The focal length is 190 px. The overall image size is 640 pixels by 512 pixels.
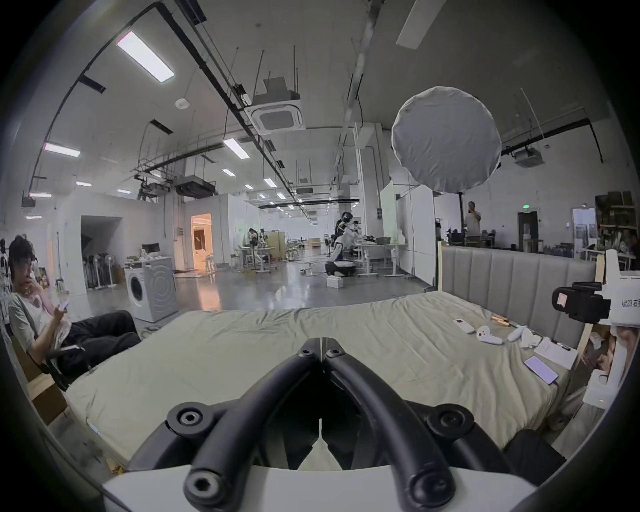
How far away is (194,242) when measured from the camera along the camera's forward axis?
6612 mm

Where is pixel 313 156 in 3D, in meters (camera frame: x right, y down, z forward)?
(-0.323, -4.488, 7.710)

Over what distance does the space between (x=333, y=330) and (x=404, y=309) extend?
18.60 inches

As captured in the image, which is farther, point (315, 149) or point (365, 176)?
point (315, 149)

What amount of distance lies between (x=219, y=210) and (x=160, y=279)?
18.054ft

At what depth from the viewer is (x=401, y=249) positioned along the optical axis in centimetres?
429.4

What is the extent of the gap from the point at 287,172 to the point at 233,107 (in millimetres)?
5701

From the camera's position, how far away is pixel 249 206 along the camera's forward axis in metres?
7.717

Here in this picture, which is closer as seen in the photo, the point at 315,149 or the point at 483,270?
the point at 483,270

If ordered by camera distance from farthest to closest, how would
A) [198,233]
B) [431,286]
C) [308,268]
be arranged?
[198,233] → [308,268] → [431,286]

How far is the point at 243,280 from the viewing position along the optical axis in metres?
4.717

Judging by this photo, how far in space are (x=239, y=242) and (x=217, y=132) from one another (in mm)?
4379

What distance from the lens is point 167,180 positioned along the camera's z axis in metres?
5.286

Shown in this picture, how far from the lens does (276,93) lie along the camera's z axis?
2.467 m

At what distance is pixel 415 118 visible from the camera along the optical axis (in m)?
0.960

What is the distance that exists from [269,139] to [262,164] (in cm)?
110.7

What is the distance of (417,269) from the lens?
338.7 centimetres

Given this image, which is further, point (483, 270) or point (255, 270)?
point (255, 270)

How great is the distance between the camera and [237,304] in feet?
9.361

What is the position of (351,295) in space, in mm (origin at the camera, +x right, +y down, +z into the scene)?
(502, 624, 2964)

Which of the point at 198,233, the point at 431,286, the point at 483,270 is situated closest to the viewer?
the point at 483,270

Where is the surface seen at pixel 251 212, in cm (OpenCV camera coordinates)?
(-296.5, -188.3, 765.5)

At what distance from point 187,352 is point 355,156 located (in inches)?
308.83
